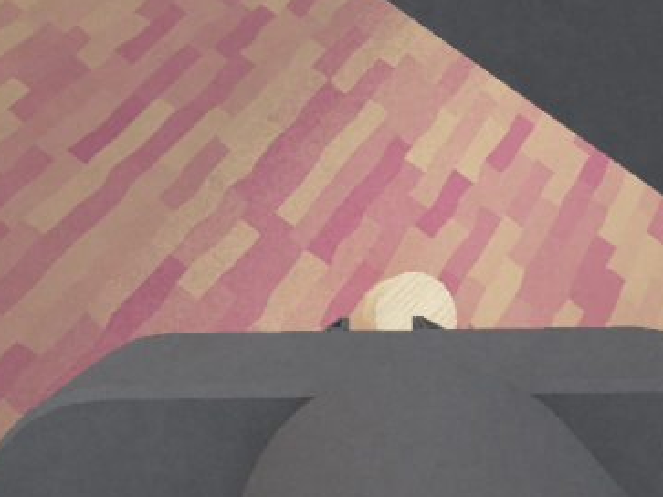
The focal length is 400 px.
Tell me the distance between the camera and the spot at pixel column 24, row 200.
24.1 centimetres
Estimate the true distance between the spot at pixel column 174, row 148 and the cylinder seen at column 408, row 302.
16.9 centimetres
Distance of the cylinder seen at column 408, row 302 from the lens?
21.5 centimetres
Find the distance between the spot at pixel column 185, row 154 and the camera.
25.2 centimetres
Is the spot at pixel column 174, row 148 in excess of 10 centimetres from the lens? Write 1 for yes and 0 for no.
1
